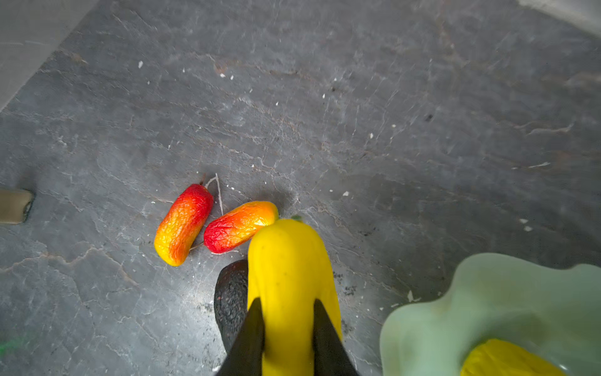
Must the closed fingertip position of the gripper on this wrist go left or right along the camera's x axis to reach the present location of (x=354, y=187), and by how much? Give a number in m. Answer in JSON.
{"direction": "right", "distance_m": 0.070}

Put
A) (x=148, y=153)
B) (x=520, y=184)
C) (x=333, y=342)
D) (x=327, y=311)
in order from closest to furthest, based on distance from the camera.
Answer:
1. (x=333, y=342)
2. (x=327, y=311)
3. (x=520, y=184)
4. (x=148, y=153)

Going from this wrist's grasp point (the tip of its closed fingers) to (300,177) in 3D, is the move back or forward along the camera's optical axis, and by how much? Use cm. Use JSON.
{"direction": "forward", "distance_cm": 14.7}

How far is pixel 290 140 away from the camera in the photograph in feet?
0.822

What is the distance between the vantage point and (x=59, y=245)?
270mm

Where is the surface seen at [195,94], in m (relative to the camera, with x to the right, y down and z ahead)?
(-0.127, -0.115, 0.280)

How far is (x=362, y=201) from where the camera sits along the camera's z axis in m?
0.228

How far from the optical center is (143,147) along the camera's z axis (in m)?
0.277

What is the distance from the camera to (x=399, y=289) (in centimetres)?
21.0

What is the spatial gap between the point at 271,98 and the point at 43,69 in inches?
14.67

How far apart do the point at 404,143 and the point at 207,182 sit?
231mm

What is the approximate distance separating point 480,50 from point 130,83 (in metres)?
0.445

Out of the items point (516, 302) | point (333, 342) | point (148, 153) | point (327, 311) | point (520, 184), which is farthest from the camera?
point (148, 153)

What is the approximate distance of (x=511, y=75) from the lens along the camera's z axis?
0.230 meters

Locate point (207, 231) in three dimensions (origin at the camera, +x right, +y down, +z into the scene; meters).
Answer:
(-0.083, 0.042, 0.211)

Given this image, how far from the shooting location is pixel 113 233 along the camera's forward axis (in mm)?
262

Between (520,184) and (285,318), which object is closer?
(285,318)

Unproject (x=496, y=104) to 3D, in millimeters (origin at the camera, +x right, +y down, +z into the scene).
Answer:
(221, -83, 227)

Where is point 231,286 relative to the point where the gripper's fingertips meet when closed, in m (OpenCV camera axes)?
(-0.051, 0.031, 0.092)

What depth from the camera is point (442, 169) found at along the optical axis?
223mm

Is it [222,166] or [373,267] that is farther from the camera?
[222,166]

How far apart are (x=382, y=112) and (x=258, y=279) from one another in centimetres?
22.6

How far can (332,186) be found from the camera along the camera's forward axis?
0.235 m

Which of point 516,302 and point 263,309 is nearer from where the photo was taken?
point 263,309

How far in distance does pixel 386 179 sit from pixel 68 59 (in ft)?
1.596

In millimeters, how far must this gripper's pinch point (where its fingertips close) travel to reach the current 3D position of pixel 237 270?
111

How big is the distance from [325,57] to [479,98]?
0.581 feet
